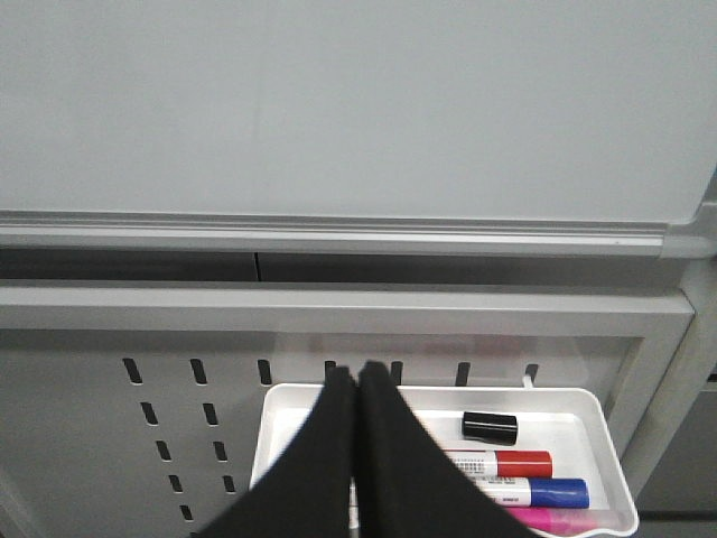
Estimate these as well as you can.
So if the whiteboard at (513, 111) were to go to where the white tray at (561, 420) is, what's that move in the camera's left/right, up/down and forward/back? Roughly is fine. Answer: right 6 centimetres, down 16 centimetres, forward 12 centimetres
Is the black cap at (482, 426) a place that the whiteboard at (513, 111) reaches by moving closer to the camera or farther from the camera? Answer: farther
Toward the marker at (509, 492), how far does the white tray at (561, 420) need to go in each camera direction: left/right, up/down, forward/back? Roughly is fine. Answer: left 4 centimetres, down 3 centimetres, back 4 centimetres
